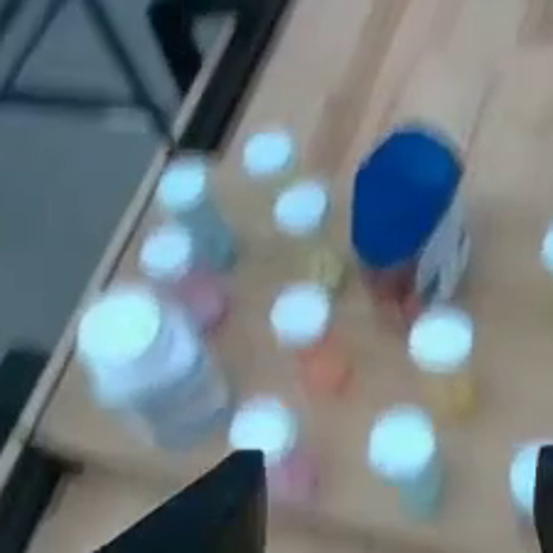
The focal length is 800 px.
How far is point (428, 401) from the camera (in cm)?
38.7
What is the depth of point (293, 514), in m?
0.383
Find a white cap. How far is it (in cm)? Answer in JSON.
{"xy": [443, 328], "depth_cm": 33.5}
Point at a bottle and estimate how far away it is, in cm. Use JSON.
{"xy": [158, 384], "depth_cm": 35.7}
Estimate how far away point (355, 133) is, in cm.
54.1
